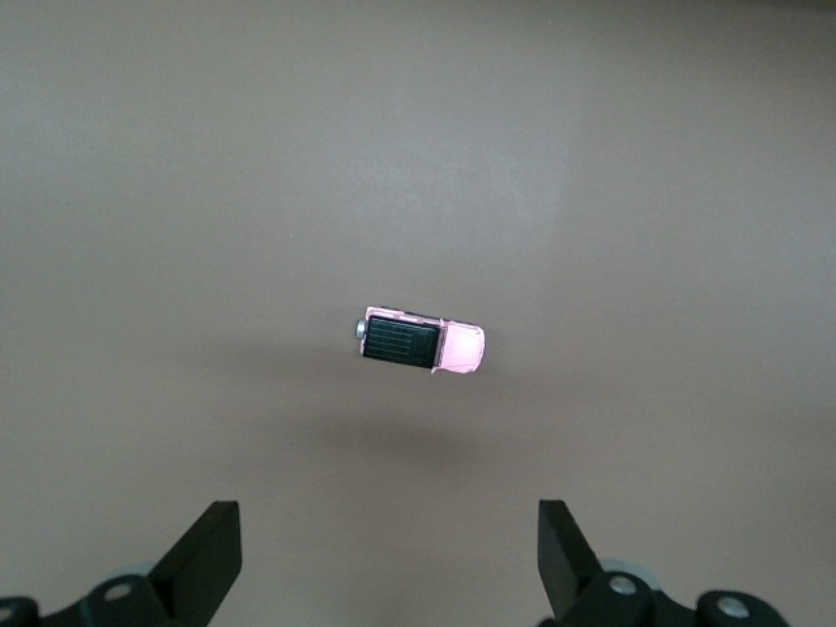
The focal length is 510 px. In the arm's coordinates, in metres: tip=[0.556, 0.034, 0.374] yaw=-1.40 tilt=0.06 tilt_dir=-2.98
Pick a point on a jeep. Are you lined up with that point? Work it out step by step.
Jeep: at (421, 344)
Where the gripper would land: (411, 333)
Gap right in the picture: about 0.009 m
Gap up in the picture: about -0.011 m
Picture right, in the arm's axes = (cos(yaw), sin(yaw)) = (cos(-1.40), sin(-1.40)) = (0.170, -0.985)
Picture up, in the arm's axes = (-sin(yaw), cos(yaw)) = (0.985, 0.170)
Move = gap right * picture right + gap up * picture up = 0.009 * (0.170, -0.985) + (-0.011) * (0.985, 0.170) = (-0.009, -0.011) m
Goal = tip + move = (0.556, 0.034) + (-0.009, -0.011) = (0.547, 0.023) m
Distance to move = sqrt((-0.009)^2 + (-0.011)^2) = 0.014 m
Lined up (within 0.02 m)? 0.014 < 0.02, so yes
